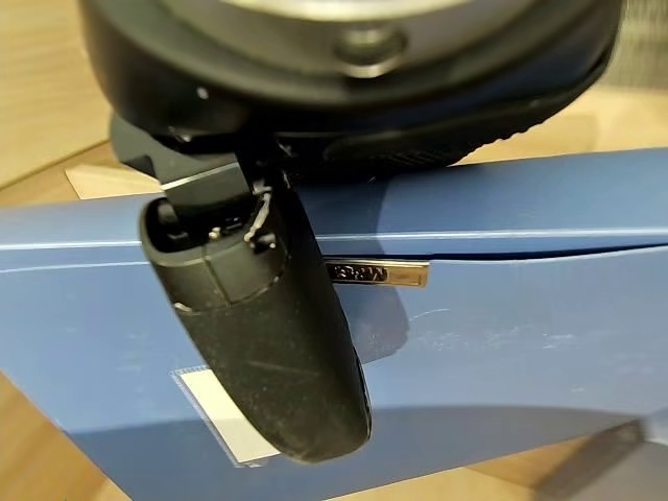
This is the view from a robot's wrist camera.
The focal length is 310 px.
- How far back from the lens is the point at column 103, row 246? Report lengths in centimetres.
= 8.6
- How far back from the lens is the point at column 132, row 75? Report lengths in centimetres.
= 4.5
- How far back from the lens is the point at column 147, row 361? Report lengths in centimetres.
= 11.0
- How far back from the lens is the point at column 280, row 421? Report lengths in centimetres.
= 7.6
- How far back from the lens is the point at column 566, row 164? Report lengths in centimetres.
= 10.6
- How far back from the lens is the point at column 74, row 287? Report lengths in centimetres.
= 9.3
